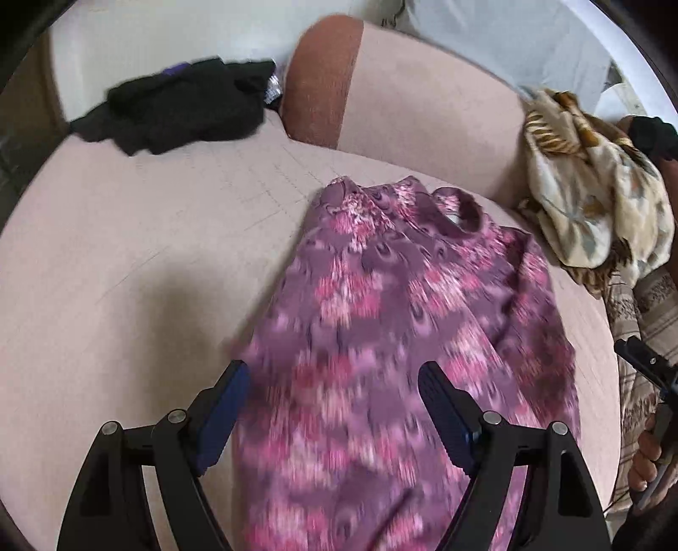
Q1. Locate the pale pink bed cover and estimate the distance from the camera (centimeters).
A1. [127, 276], 21 centimetres

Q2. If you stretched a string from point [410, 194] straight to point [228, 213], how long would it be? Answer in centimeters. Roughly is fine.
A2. 21 centimetres

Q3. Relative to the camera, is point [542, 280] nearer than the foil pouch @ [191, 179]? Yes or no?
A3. No foil pouch in view, so I can't say.

